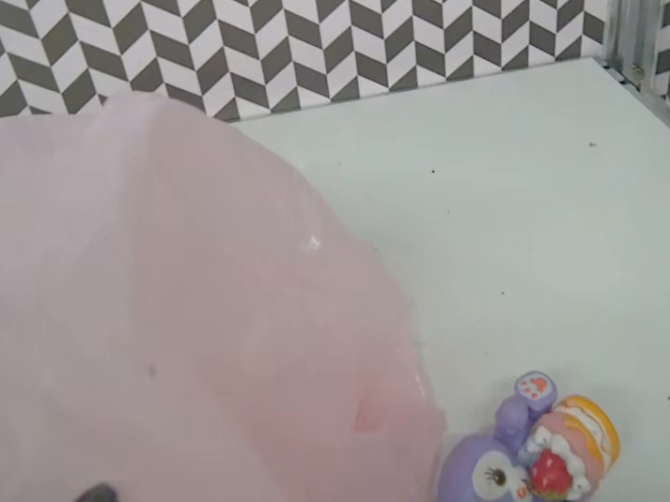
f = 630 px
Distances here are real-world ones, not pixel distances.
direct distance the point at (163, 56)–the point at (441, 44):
217 millimeters
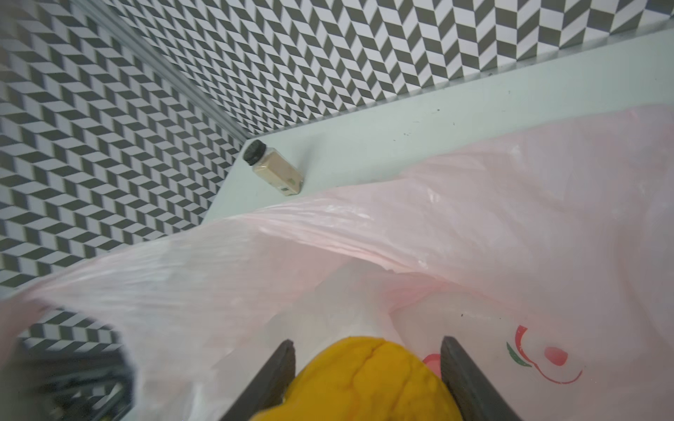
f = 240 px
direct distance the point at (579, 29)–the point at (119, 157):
875 millimeters
